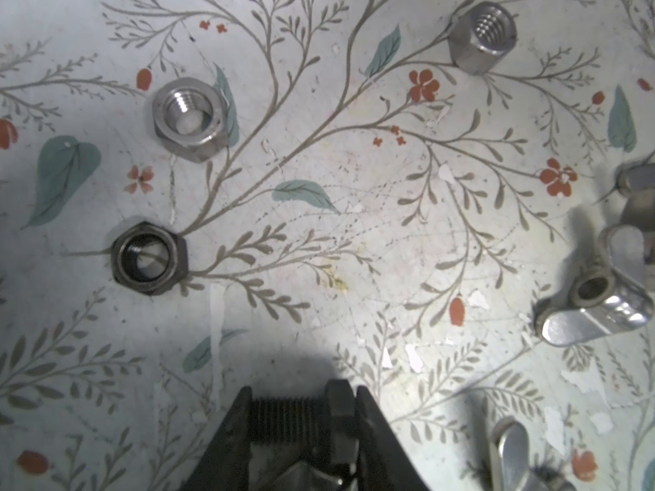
Along the camera's viewing axis, the spot at pixel <543, 179> is 138mm out.
The depth of the spot at pixel <57, 476> is 81mm.
In camera coordinates, the spot at pixel <462, 442> has a depth of 114mm.
The depth at the spot at pixel <38, 51> is 94mm.
In camera coordinates, the spot at pixel <302, 102> has a depth of 115mm.
